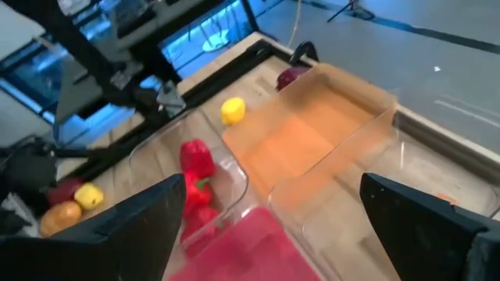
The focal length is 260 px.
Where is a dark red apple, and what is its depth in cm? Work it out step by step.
Position in the image: (59, 194)
Opposite edges: (47, 196), (80, 186)
Size in pixels = √((80 - 47)² + (196 - 186)²) = 34 px
Actual size ≈ 8.0 cm
Distance = focal length · actual size / size in pixels = 260 · 8.0 / 34 = 61.2 cm
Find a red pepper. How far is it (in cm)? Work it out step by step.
Position in the image: (197, 161)
Opposite edges: (190, 141), (201, 178)
Size in pixels = √((201 - 190)² + (178 - 141)²) = 39 px
Actual size ≈ 7.2 cm
Distance = focal length · actual size / size in pixels = 260 · 7.2 / 39 = 48.0 cm
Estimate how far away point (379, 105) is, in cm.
42.9
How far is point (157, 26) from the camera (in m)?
0.851
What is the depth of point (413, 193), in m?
0.085
